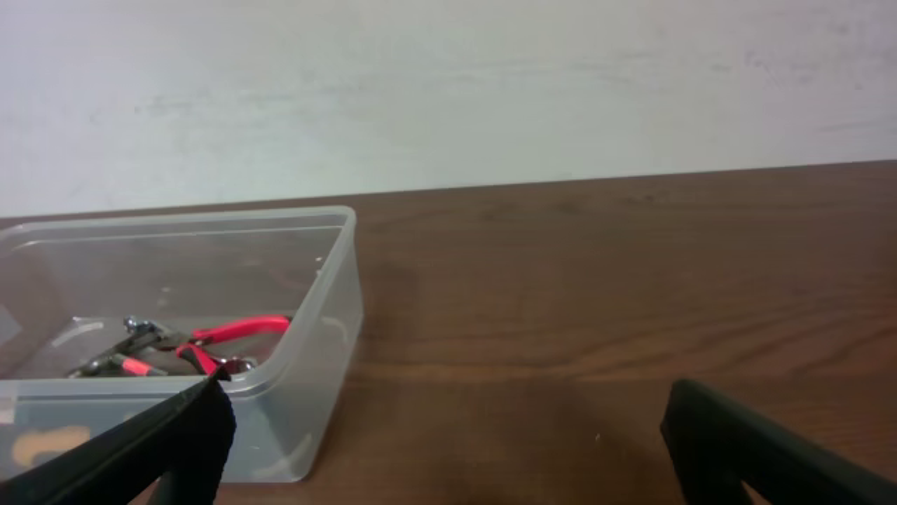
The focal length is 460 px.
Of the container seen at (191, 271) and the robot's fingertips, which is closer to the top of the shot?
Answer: the container seen at (191, 271)
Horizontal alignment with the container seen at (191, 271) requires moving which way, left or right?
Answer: left
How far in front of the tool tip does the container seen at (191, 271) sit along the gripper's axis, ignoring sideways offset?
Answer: 27.7cm
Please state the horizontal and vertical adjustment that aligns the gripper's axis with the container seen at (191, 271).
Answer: left: 22.2cm and down: 10.9cm
